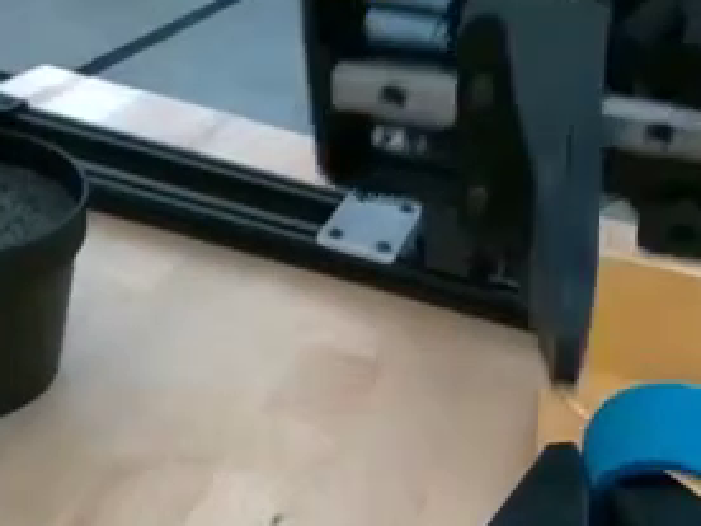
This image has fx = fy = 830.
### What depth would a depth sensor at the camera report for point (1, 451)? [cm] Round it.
about 39 cm

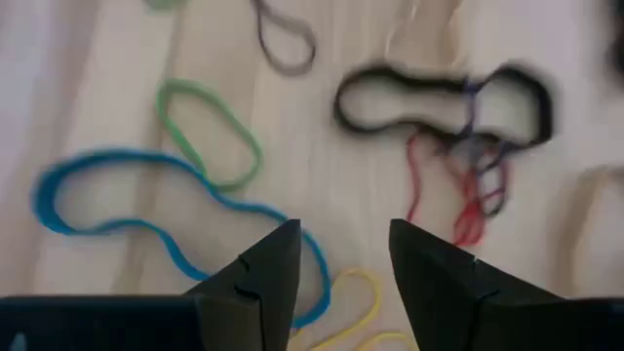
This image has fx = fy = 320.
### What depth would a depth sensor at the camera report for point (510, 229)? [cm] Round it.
about 19 cm

